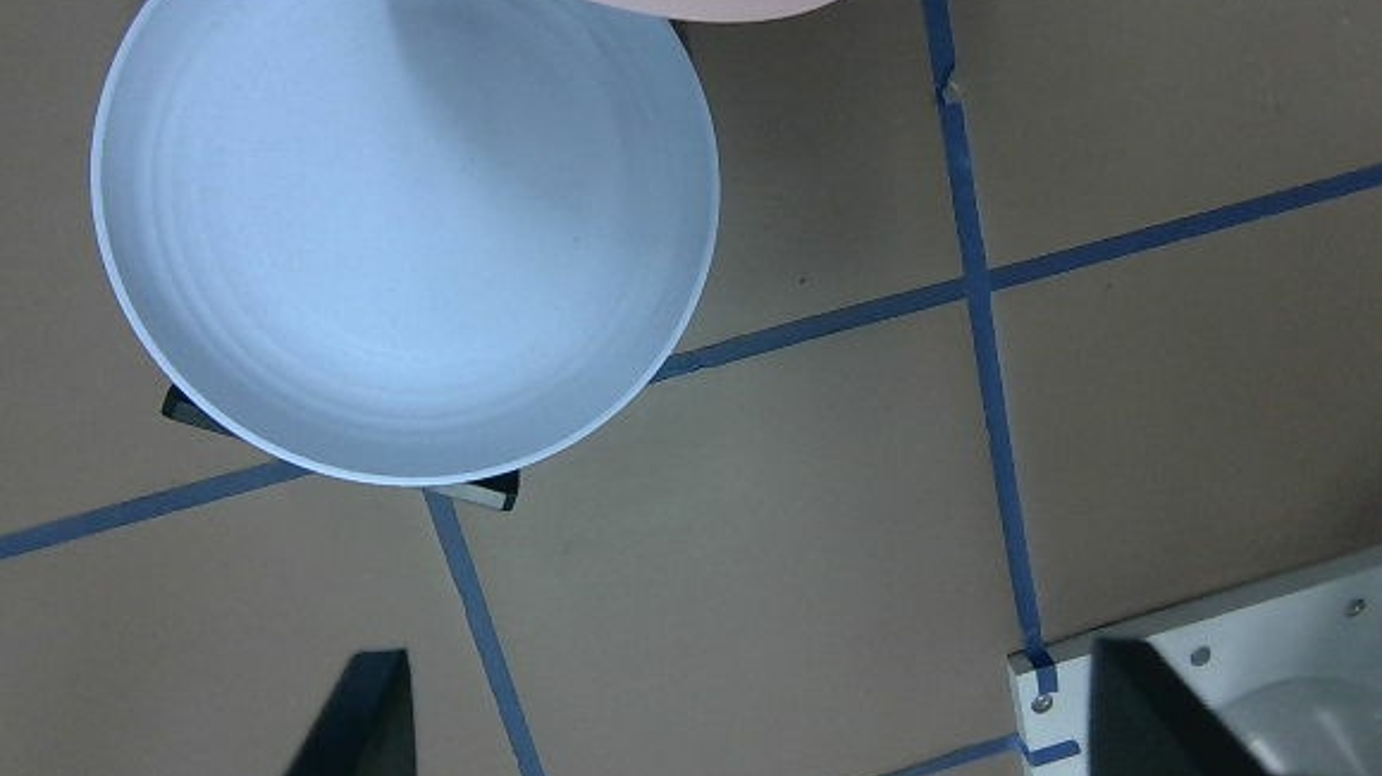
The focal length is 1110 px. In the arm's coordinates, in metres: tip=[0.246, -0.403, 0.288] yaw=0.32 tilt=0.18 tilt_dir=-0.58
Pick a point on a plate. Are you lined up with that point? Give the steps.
Plate: at (406, 182)
Going straight down, the gripper lands at: (614, 263)
Gap right in the image ≈ -0.073 m
Gap up in the image ≈ 0.030 m
Image right, in the arm's axes = (cos(yaw), sin(yaw)) = (cos(0.32), sin(0.32)) = (0.949, 0.315)
Image up, in the arm's axes = (-sin(yaw), cos(yaw)) = (-0.315, 0.949)
Move = gap right * image right + gap up * image up = -0.073 * (0.949, 0.315) + 0.030 * (-0.315, 0.949) = (-0.079, 0.005) m
New position = tip + move = (0.246, -0.403) + (-0.079, 0.005) = (0.167, -0.398) m
Distance to move = sqrt((-0.079)^2 + 0.005^2) = 0.079 m
Lined up (within 0.02 m)? 0.079 >= 0.02, so no
